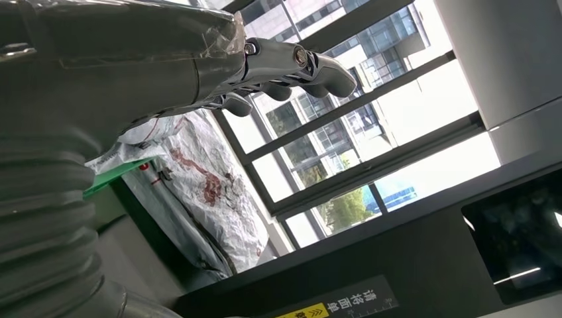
Question: Estimate the camera's range to the surface at (321, 283).
Answer: 14.4 inches

Question: The surface at (472, 221) closer than 7 inches to the lens? Return a boolean.
Answer: false

Question: What's the distance between the surface at (526, 271) and the surface at (508, 199)?
Answer: 3.8 inches

Question: What is the depth value of the surface at (346, 284)?
Answer: 14.2 inches

Question: How much distance lies between the surface at (472, 221) and the surface at (321, 283), point to point?
Answer: 7.7 inches

Question: What's the z-distance of the surface at (472, 305) from the camera?
Answer: 13.8 inches

Question: distance camera the surface at (526, 271)
Answer: 13.2 inches

Question: The surface at (508, 199) vs the surface at (221, 304), which is nearer the lens?
Answer: the surface at (508, 199)

